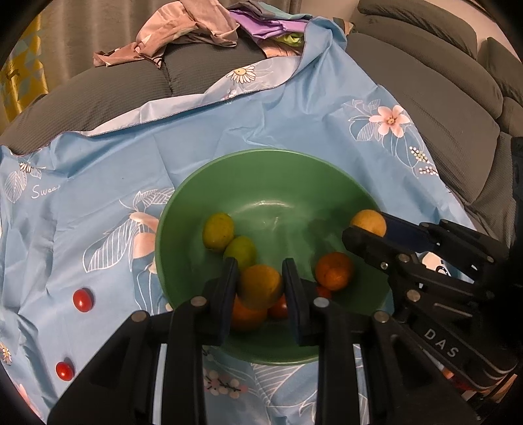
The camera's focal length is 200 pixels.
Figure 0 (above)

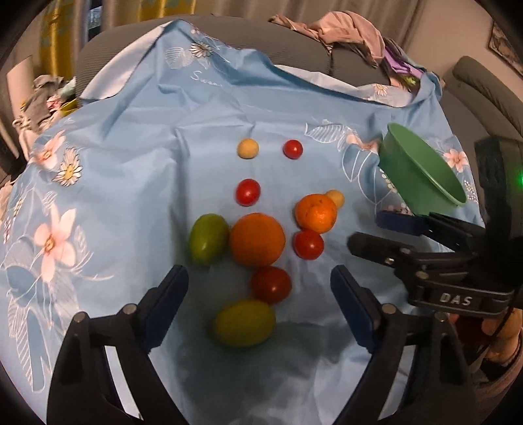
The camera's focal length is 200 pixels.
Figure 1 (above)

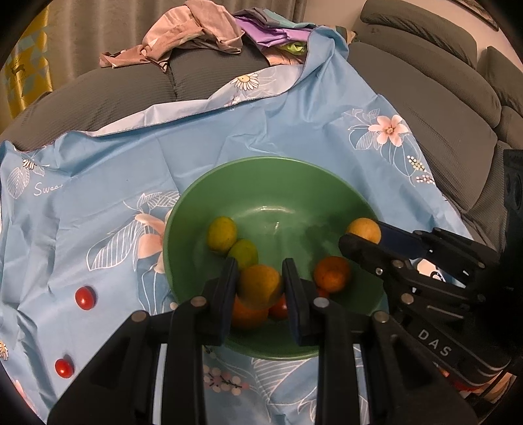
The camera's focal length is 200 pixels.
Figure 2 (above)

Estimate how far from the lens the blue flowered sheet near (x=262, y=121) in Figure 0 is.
37.6 cm

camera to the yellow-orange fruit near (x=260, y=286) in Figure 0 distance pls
9.9 cm

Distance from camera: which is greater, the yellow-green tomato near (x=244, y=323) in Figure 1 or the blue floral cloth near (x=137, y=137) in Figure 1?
the blue floral cloth

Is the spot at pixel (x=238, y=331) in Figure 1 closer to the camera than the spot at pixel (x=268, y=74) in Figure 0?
yes

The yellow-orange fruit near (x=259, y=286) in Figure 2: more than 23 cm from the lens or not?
no

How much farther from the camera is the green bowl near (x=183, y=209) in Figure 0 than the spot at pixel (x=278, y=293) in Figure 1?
3.8 cm

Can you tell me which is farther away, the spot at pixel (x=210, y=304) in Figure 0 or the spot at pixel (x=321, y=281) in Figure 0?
the spot at pixel (x=321, y=281) in Figure 0

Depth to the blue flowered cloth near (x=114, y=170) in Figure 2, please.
30.5 cm

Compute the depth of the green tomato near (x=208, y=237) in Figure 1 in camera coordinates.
14.9 cm

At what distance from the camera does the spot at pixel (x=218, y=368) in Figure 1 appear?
10.0 cm

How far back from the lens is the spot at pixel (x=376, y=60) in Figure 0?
42.8 cm

